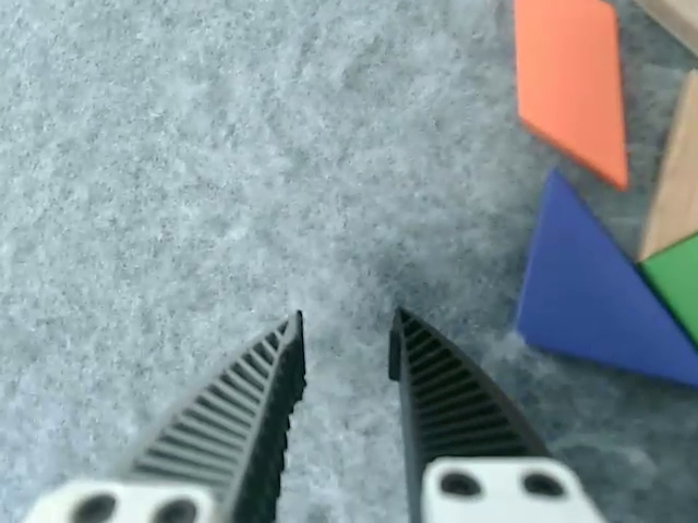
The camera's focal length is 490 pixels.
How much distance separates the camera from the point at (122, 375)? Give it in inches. approximately 7.1 in
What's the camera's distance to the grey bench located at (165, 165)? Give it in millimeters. approximately 184 mm
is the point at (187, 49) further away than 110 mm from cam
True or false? true
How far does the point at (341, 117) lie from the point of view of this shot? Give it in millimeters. approximately 160 mm
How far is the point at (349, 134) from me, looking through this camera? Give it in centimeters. approximately 15.9 cm
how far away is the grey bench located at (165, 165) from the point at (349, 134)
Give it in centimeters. approximately 7.4 cm
